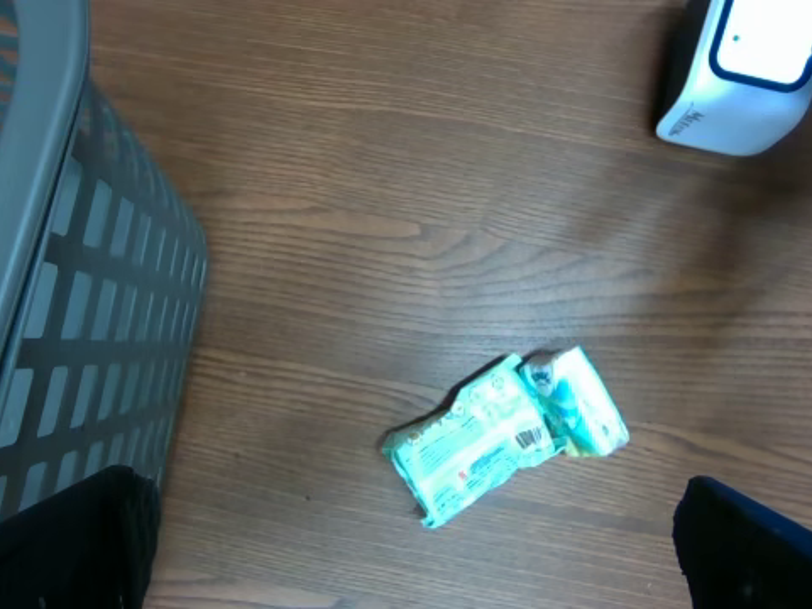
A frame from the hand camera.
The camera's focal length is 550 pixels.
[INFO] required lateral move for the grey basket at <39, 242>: Left
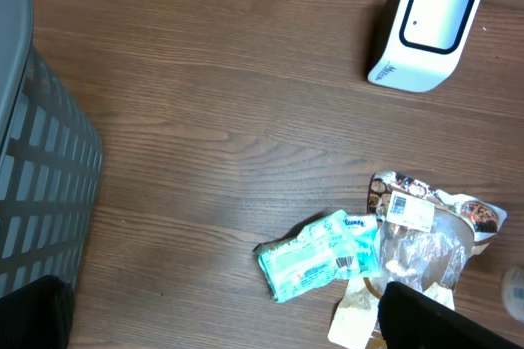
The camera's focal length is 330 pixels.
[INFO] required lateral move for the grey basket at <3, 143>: Left
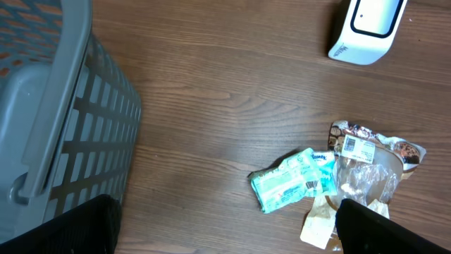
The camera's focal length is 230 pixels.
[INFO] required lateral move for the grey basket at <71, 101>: Left
